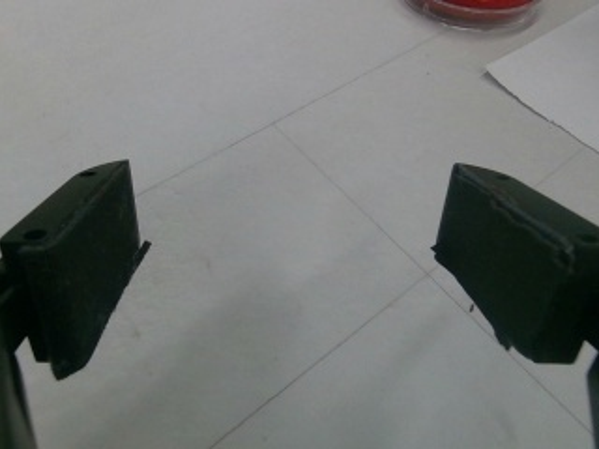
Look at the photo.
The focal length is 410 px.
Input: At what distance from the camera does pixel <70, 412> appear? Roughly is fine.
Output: 0.11 meters.
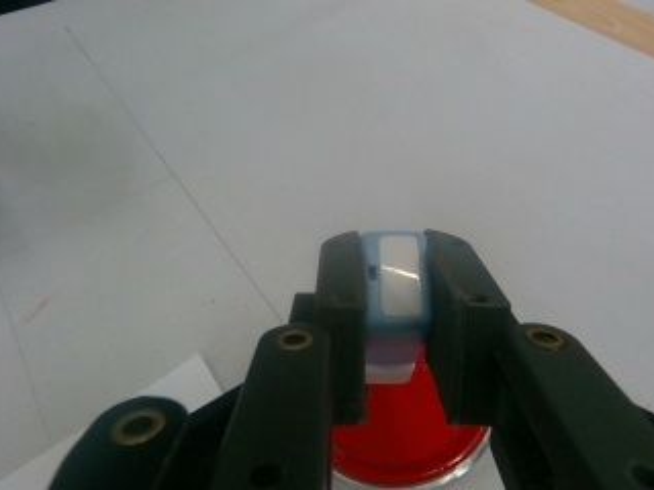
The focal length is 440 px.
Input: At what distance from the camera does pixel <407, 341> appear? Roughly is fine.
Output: 0.09 meters.
